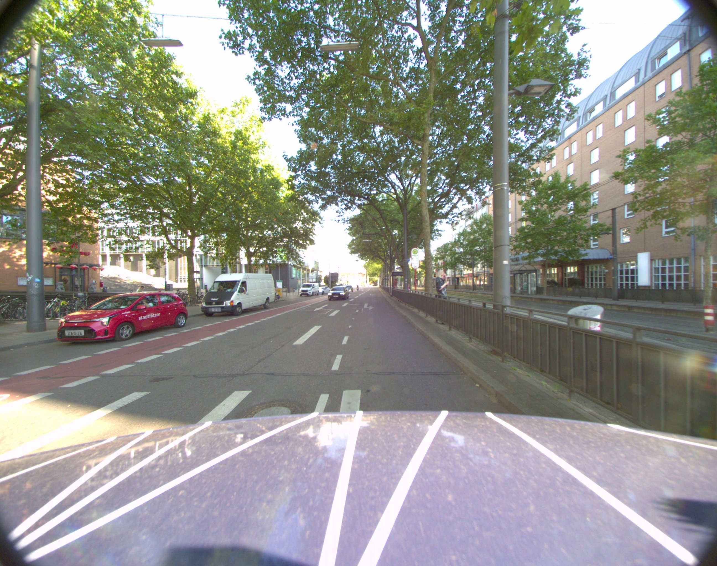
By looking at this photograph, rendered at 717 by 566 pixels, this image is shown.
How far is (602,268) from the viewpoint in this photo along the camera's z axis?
3182 centimetres

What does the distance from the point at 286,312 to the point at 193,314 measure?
536cm

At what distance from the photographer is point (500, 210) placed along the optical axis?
449 cm

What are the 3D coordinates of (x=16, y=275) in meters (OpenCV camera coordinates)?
(-35.50, -1.01, 26.05)

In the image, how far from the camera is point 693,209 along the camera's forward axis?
43.0 feet

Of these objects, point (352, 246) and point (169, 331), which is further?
point (352, 246)

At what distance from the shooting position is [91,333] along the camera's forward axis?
7114 mm

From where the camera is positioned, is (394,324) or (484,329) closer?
(484,329)

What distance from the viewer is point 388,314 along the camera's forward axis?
13607 mm

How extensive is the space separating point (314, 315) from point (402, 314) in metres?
5.03

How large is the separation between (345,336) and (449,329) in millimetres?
3222

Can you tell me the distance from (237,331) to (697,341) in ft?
47.7

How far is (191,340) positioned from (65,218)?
12114 mm

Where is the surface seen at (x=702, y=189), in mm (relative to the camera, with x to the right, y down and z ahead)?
(17041, -4799, 12527)

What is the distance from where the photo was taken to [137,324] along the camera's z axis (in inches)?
325

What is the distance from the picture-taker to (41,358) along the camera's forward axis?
6581mm

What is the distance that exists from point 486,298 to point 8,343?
30282 millimetres

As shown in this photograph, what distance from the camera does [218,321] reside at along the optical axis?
1270cm

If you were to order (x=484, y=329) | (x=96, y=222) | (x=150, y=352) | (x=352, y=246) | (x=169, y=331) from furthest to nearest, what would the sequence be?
(x=352, y=246)
(x=96, y=222)
(x=169, y=331)
(x=150, y=352)
(x=484, y=329)

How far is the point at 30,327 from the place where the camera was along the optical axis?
34.3 feet

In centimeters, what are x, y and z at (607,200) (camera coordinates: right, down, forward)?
(3039, -1045, 3086)

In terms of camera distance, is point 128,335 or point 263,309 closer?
point 128,335

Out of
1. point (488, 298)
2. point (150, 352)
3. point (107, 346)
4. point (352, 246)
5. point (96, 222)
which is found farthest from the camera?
point (352, 246)
